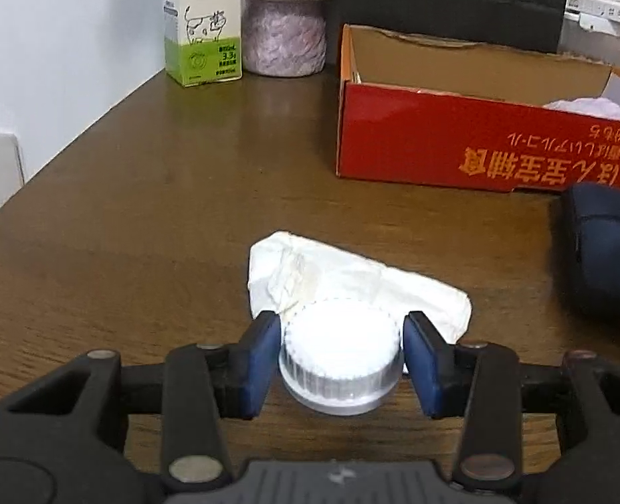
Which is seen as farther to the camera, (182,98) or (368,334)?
(182,98)

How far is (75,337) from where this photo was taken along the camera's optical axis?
0.707ft

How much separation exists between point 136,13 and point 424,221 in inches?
21.83

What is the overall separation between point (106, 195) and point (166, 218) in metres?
0.055

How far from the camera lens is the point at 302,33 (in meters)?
0.528

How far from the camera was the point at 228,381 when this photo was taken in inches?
3.95

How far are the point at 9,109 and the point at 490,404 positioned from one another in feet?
2.967

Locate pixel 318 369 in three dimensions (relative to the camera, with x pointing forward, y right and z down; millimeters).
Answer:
(131, 2, 31)

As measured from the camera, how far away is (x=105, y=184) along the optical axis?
1.092 ft

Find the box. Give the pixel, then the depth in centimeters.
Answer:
[486,148], 32.6 centimeters

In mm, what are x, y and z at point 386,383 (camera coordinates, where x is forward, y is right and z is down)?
(135, 21, 37)

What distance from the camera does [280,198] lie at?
0.329 m

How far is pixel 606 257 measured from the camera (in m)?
0.236

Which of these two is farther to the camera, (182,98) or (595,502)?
(182,98)

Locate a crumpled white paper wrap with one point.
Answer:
[354,280]

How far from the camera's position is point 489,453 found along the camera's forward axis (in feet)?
0.213

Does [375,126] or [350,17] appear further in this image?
[350,17]

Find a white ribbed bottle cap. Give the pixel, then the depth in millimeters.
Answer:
[343, 363], 132 millimeters

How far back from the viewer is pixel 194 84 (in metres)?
0.515

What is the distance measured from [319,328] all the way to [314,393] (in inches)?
0.76
